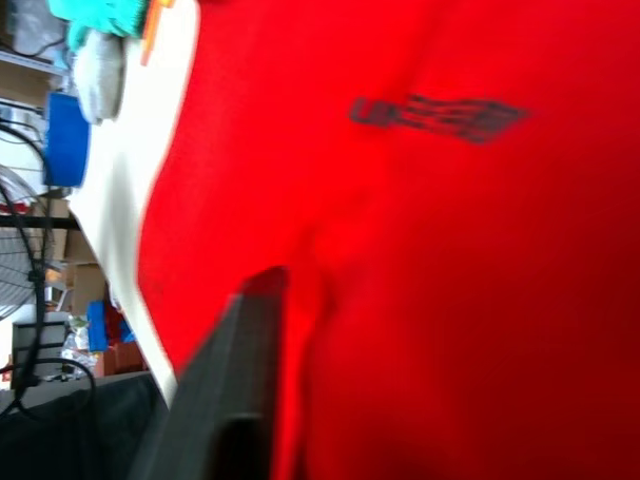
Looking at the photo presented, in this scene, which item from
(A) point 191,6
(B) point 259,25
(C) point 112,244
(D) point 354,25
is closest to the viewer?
(D) point 354,25

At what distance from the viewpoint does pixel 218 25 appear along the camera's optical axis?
0.617 feet

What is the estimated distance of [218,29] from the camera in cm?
18.8

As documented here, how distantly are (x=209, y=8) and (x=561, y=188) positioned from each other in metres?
0.185

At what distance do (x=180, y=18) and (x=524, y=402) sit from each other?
26.2 centimetres

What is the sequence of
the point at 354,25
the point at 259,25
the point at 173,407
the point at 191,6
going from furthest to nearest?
the point at 191,6
the point at 259,25
the point at 354,25
the point at 173,407

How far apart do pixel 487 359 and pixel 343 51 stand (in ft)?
0.297

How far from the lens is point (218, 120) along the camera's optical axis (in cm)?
18.3

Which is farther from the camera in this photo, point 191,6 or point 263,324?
point 191,6

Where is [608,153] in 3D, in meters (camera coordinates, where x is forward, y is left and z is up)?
(0.070, -0.049, 0.015)

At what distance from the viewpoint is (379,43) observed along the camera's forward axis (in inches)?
4.26

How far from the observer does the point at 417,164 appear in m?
0.095

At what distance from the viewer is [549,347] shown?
74 millimetres

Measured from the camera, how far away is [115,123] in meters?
0.368

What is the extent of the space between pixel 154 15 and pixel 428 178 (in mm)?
271

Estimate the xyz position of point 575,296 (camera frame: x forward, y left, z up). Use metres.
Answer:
(0.071, -0.044, -0.010)

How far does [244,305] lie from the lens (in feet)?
0.266

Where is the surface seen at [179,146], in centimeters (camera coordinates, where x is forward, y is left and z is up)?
(21.4, 7.3, 4.9)

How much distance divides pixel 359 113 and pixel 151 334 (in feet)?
0.674

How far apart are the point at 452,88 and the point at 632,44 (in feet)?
0.106

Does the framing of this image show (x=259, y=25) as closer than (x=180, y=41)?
Yes

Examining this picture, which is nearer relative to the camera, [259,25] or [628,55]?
[628,55]

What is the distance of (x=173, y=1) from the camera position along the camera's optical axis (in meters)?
0.255
